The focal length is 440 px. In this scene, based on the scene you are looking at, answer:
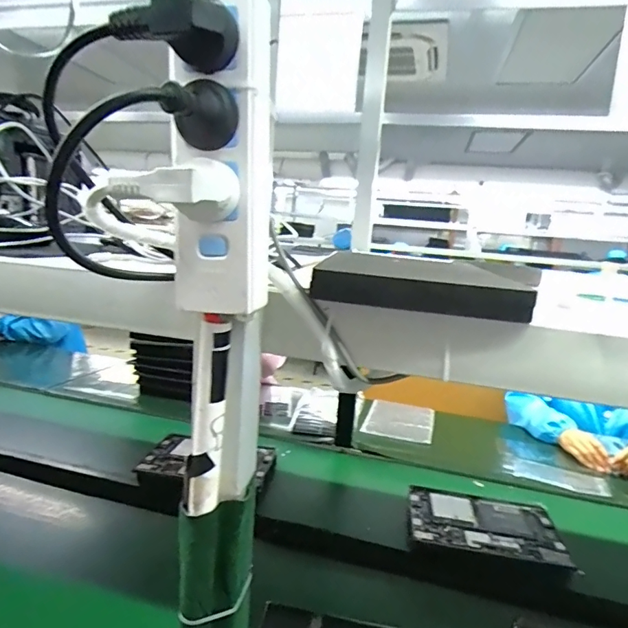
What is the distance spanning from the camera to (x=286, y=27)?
2.962 feet

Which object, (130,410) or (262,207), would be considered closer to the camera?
(262,207)

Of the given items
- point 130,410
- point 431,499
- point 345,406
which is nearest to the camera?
point 431,499

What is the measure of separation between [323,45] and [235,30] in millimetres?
888

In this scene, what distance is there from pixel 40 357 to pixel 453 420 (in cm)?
169.7

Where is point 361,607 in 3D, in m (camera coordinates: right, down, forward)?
(0.072, 0.450, 0.679)

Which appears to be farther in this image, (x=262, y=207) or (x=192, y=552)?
(x=192, y=552)

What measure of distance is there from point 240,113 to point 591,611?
835mm

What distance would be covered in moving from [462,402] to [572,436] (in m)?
0.771

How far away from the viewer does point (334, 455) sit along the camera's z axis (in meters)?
1.043

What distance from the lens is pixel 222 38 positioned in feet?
0.789

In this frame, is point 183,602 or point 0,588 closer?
point 183,602

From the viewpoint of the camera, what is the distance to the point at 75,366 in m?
1.700

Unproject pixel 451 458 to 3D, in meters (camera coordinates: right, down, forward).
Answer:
(0.323, 0.341, 1.046)

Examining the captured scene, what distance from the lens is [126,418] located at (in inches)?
50.32

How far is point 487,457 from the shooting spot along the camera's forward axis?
1.058 meters

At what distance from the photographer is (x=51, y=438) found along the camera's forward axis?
1.349m

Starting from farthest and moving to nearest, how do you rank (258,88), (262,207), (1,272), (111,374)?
(111,374) → (1,272) → (262,207) → (258,88)

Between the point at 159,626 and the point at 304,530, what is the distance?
0.287m

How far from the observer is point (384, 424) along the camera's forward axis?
1.205 meters

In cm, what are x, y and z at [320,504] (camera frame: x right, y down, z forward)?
(1.4, 41.5, 96.4)

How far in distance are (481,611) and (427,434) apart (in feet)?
1.770

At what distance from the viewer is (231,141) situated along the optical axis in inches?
10.41
